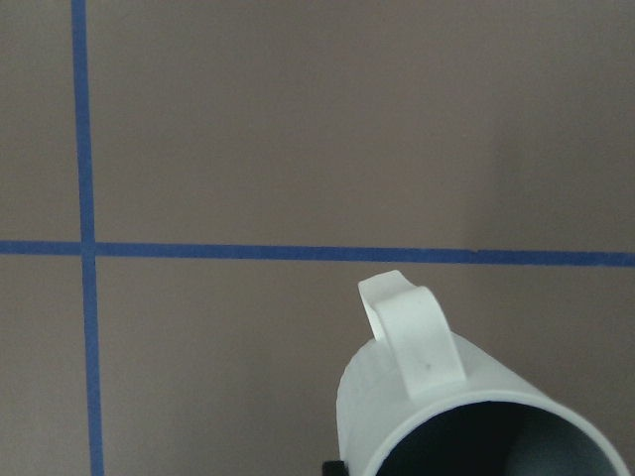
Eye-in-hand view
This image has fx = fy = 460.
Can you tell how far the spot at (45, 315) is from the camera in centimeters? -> 33.4
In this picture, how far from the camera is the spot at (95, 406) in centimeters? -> 33.8
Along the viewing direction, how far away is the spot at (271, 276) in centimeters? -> 32.1
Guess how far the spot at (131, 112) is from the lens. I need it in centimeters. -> 31.6
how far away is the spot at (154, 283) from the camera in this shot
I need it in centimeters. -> 32.7
